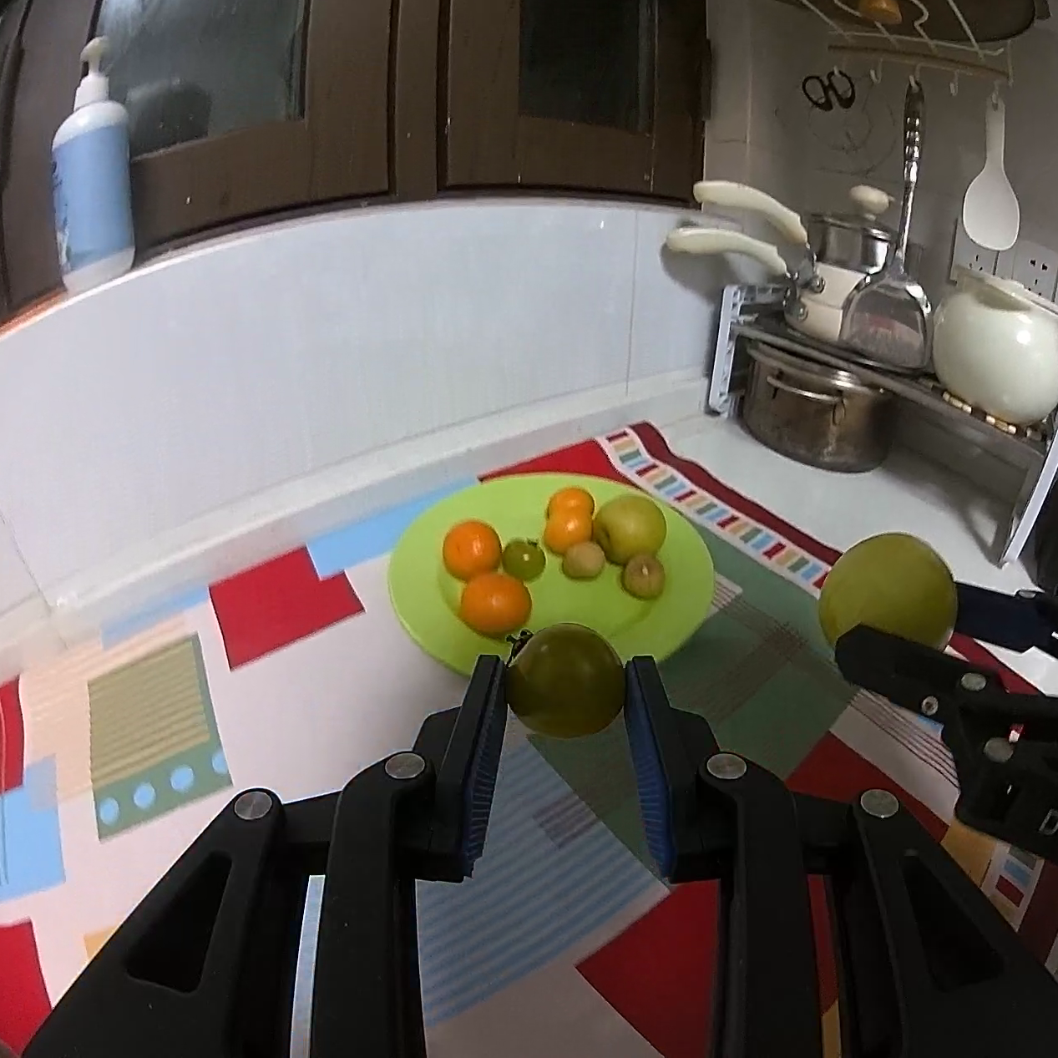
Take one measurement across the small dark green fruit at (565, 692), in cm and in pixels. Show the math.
Actual span: about 2.7 cm
Edges: (565, 623), (565, 738)
Apparent span = 738 - 623 = 115 px
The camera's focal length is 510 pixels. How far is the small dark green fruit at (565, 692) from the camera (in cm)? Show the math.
Depth = focal length * actual span / apparent span = 510 * 2.7 / 115 = 12.0 cm
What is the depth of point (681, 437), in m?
0.55
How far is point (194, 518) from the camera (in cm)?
31.1
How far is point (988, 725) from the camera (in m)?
0.09
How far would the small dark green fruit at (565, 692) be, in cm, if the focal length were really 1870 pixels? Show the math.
Depth = focal length * actual span / apparent span = 1870 * 2.7 / 115 = 43.9 cm
